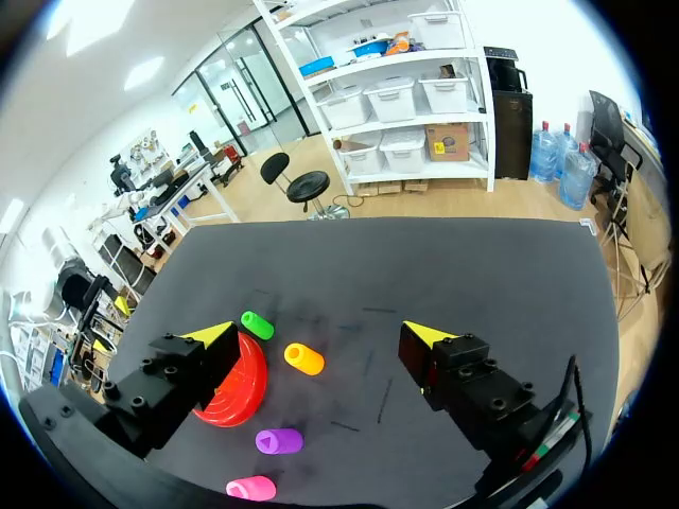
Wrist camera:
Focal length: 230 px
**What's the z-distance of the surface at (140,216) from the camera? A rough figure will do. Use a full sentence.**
The estimated depth of the surface at (140,216) from the camera is 5 feet.

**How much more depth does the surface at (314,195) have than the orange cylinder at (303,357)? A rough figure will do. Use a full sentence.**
The surface at (314,195) is farther from the camera than the orange cylinder at (303,357) by 4 feet.

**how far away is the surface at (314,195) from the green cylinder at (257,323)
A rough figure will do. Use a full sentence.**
The green cylinder at (257,323) and the surface at (314,195) sit about 4 feet from each other.

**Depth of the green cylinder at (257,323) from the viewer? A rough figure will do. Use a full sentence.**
The camera sees the green cylinder at (257,323) at a depth of 1 foot.

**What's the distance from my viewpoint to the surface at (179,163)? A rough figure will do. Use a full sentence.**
From the viewpoint of this photo, the surface at (179,163) is 10 feet away.

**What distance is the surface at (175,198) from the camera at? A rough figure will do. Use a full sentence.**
The distance between the camera and the surface at (175,198) comes out to 5 feet.

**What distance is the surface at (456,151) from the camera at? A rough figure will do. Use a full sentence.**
By my estimate, the surface at (456,151) is 4 feet from the camera.

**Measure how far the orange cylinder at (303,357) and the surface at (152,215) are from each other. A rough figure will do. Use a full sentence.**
The real-world distance between the orange cylinder at (303,357) and the surface at (152,215) is approximately 6 feet.

